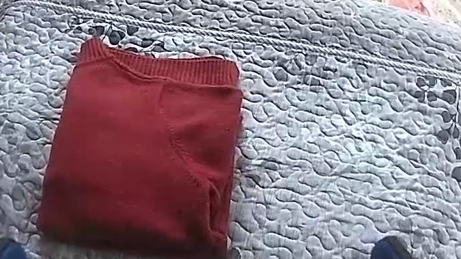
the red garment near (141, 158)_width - 25 centimeters.
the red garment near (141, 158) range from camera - 56 centimeters.
